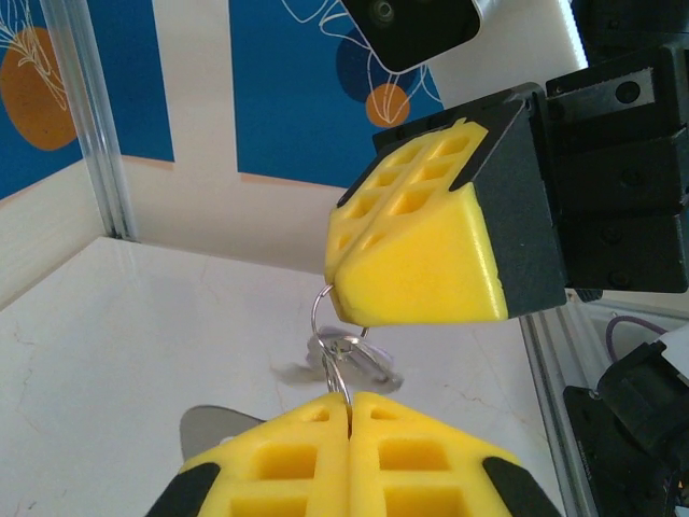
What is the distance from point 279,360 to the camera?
20.84 inches

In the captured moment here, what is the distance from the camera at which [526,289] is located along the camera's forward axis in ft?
0.352

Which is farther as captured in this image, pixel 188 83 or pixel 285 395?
pixel 188 83

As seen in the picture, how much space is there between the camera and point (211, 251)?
785 mm

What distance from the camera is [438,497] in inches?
2.32

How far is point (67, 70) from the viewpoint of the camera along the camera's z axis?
0.617 metres

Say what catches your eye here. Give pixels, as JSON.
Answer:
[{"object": "thin silvery keyring", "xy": [336, 372]}]

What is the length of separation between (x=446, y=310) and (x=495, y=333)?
0.548 metres

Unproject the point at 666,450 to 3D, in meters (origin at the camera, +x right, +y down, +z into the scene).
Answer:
(0.267, 0.160, 0.348)

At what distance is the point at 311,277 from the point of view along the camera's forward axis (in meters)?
0.677

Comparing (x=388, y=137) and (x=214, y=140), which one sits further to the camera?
(x=214, y=140)

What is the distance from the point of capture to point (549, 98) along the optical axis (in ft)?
0.422

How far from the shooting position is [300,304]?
0.621m

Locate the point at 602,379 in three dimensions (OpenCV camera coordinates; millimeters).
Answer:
(244, 116, 398)

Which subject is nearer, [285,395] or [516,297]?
[516,297]

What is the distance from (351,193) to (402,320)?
4.8cm

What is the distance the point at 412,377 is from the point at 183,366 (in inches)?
11.01

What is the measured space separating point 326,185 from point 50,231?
431 millimetres
